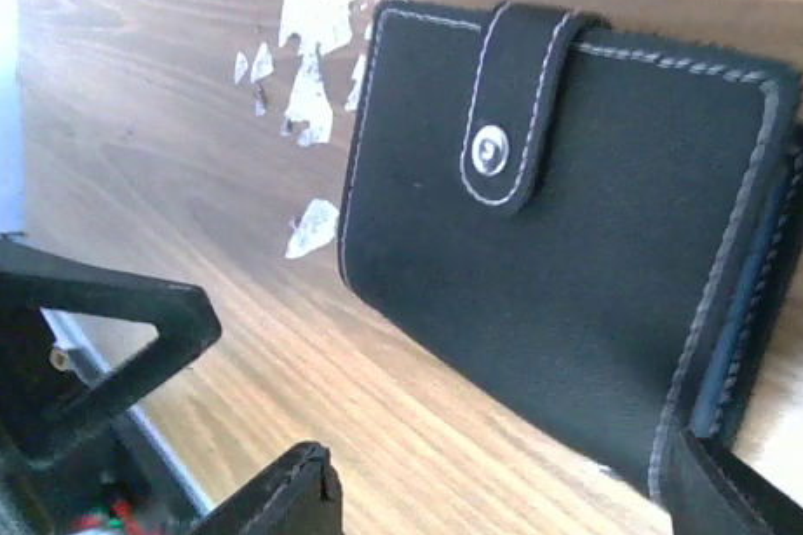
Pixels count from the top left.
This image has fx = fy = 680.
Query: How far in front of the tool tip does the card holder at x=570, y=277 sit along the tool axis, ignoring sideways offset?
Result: about 3.6 centimeters
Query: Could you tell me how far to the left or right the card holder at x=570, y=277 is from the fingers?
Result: 1.2 centimeters to the right
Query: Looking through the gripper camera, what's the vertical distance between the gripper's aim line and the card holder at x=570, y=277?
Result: 1.2 centimeters up
